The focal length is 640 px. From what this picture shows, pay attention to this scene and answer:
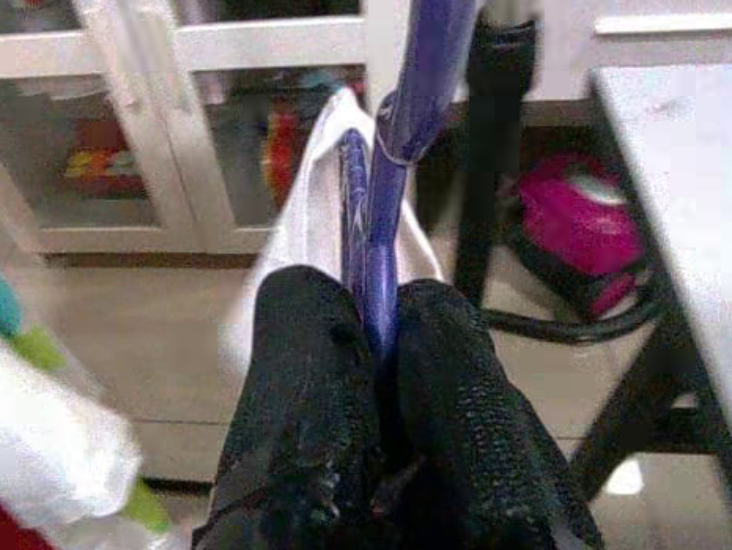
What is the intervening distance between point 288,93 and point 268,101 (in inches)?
1.34

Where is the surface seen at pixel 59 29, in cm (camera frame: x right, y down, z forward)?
(-42.8, -34.2, 83.6)

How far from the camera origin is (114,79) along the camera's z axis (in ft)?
2.738

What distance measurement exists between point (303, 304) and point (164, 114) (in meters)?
0.887

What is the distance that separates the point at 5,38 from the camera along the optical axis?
2.690 ft

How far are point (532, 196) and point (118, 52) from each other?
643 mm

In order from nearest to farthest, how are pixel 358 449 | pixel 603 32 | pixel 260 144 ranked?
pixel 358 449 → pixel 603 32 → pixel 260 144

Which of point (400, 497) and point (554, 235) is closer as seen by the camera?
point (400, 497)

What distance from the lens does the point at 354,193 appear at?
0.395ft

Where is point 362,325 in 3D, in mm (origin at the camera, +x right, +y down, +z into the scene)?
(-1, 6, 83)

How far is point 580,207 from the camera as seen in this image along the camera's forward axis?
0.968 meters

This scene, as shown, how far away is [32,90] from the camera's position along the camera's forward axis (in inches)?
36.25

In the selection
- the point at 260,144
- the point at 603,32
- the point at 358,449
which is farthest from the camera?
the point at 260,144

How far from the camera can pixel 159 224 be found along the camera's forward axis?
3.593 ft

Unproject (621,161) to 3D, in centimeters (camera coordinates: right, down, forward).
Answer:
(10.4, -4.7, 26.7)

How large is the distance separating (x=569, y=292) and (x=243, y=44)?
0.623m

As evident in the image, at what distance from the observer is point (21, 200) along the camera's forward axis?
1039mm

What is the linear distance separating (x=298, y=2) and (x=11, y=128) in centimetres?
52.0

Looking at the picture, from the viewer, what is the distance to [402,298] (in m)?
0.087

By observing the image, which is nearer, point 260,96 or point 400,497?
point 400,497

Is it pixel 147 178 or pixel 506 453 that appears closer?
pixel 506 453

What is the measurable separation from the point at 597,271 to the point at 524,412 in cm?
95.9

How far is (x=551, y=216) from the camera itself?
0.991 m
